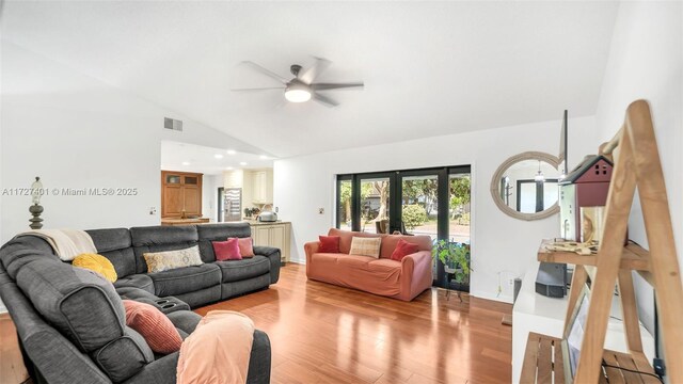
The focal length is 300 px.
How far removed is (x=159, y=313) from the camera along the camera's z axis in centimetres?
171

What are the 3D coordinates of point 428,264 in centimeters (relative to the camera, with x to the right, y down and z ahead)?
(125, 103, 434)

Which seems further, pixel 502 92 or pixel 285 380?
pixel 502 92

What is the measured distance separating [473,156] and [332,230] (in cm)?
260

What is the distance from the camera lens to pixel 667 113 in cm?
104

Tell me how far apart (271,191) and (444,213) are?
16.1 feet

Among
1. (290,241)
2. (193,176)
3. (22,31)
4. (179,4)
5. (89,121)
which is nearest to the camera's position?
(179,4)

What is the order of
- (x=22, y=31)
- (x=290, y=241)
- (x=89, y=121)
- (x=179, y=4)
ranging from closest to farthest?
1. (x=179, y=4)
2. (x=22, y=31)
3. (x=89, y=121)
4. (x=290, y=241)

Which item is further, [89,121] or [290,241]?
[290,241]

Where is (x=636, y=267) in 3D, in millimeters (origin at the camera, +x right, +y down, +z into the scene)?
(878, 224, 899)

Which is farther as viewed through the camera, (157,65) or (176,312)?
(157,65)

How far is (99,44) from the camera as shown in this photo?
329 cm

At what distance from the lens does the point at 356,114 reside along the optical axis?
4.24 m

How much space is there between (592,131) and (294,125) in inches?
156

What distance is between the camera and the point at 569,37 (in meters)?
2.41

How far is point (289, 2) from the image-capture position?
2432mm

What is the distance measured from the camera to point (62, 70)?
12.5 ft

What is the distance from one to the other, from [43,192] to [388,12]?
466 cm

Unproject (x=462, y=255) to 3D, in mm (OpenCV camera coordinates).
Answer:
(1628, 854, 4062)

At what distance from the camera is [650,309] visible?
4.11 ft

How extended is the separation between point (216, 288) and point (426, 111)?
3.51 m

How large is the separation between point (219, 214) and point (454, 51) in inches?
350

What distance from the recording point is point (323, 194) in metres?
5.94
